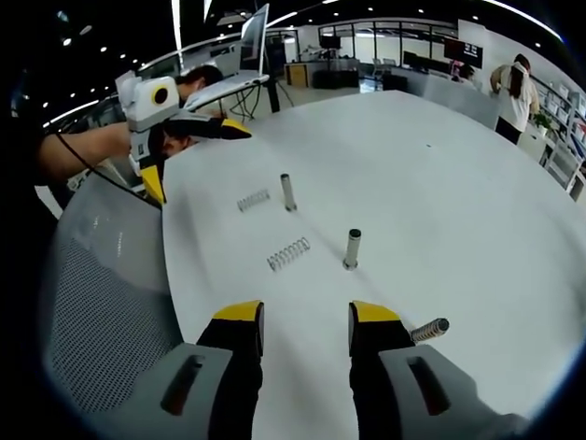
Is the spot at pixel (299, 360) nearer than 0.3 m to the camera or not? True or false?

True

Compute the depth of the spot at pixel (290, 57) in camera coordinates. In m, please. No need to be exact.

3.92 m

